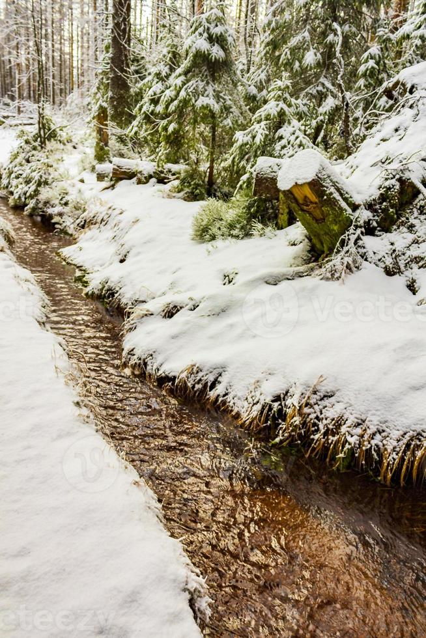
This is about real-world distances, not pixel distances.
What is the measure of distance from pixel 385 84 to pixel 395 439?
19.8 ft

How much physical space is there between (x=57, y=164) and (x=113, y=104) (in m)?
3.65

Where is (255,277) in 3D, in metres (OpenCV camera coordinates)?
(0.63, -0.62, 5.68)

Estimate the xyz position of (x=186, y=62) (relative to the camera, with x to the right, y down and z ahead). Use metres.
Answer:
(-0.64, -6.19, 9.19)

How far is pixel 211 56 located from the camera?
894 centimetres

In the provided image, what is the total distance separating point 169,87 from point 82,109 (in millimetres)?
14763

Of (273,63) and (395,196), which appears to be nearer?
(395,196)

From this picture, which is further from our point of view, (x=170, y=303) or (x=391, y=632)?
(x=170, y=303)

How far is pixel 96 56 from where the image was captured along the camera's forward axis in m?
20.4

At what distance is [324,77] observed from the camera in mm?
9305

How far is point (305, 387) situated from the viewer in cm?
396

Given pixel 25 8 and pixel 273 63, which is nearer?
pixel 273 63

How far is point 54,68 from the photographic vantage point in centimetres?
3466

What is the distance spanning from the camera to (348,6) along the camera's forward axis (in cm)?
900

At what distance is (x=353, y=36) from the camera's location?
9.34 meters

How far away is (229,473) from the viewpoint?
374 cm

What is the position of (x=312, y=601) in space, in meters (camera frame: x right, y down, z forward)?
(0.70, 1.98, 2.67)

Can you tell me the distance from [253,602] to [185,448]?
5.21ft

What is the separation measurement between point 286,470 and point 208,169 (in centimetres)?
853

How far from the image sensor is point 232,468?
12.5 ft

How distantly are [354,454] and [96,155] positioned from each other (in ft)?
48.0

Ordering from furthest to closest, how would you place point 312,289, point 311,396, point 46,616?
point 312,289, point 311,396, point 46,616

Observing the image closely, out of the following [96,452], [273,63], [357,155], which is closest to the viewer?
[96,452]
